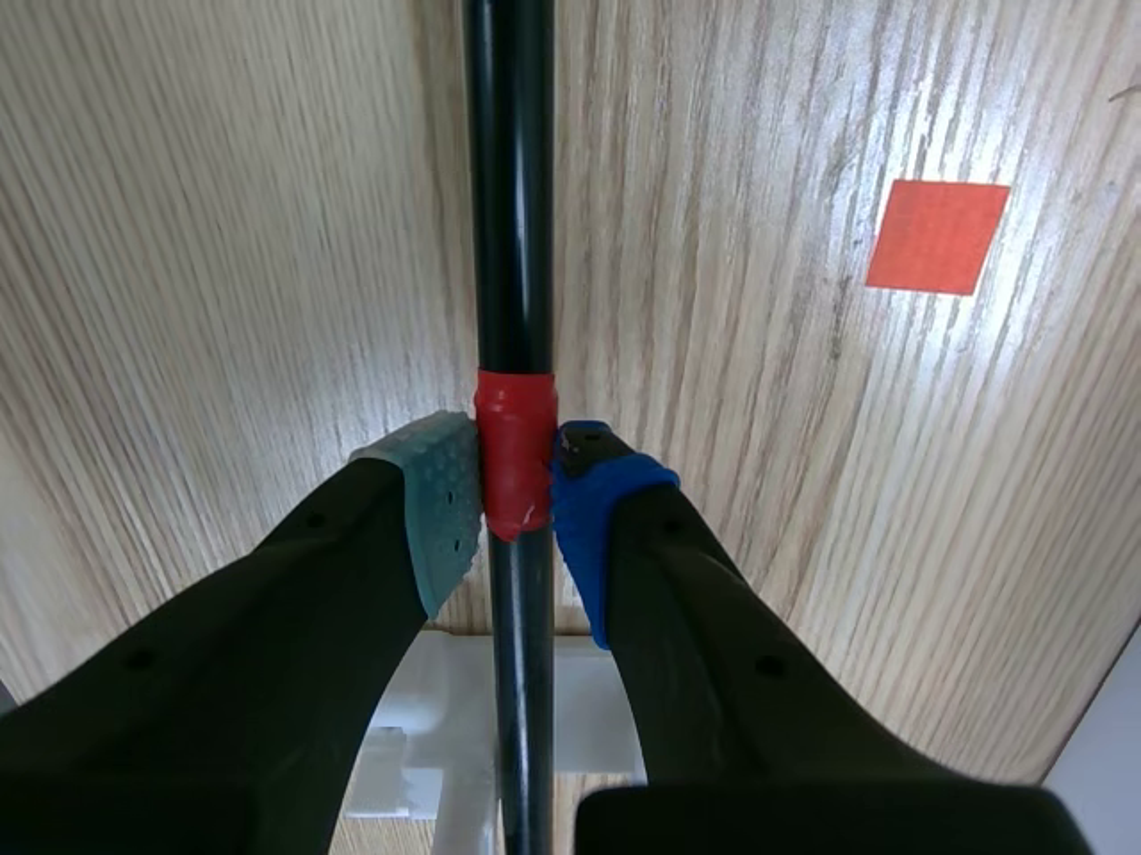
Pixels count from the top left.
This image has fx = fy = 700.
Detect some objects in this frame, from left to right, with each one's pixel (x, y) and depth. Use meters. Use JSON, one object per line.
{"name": "white plastic bracket", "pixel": [426, 752], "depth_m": 0.147}
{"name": "red square sticker", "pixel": [933, 236], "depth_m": 0.116}

